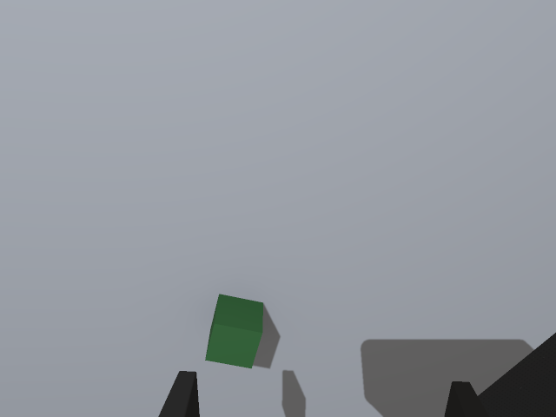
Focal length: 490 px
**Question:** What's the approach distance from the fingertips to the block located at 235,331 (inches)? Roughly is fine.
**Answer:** approx. 2 in

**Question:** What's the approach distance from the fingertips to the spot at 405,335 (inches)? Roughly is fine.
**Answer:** approx. 3 in

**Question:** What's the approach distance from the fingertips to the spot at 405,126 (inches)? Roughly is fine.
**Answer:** approx. 3 in

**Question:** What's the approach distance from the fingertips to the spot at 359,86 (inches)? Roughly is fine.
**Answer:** approx. 3 in

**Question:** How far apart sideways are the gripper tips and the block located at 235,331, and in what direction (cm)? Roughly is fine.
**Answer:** 3 cm left

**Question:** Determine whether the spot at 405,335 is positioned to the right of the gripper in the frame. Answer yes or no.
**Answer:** yes

